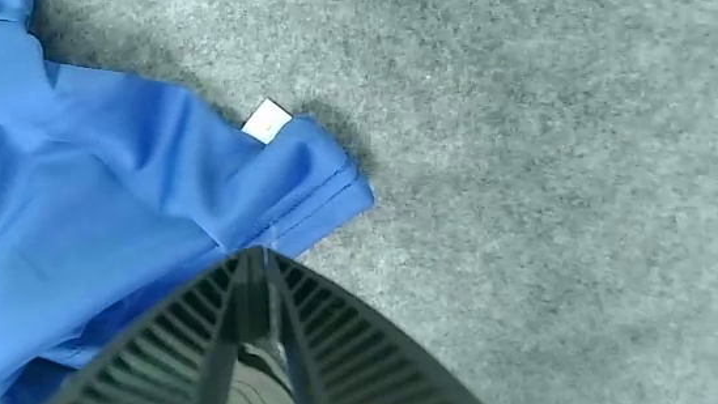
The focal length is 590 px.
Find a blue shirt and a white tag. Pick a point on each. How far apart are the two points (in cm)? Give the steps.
Blue shirt: at (54, 191), depth: about 21.4 cm
White tag: at (264, 122), depth: about 23.2 cm
Difference across the image: about 8.0 cm
Depth difference = 23.2 - 21.4 = 1.8 cm
Distance = sqrt(difference across the image^2 + depth difference^2) = sqrt(8.0^2 + 1.8^2) = 8.2 cm
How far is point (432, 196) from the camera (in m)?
0.237
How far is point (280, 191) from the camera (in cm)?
22.0
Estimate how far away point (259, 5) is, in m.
0.229
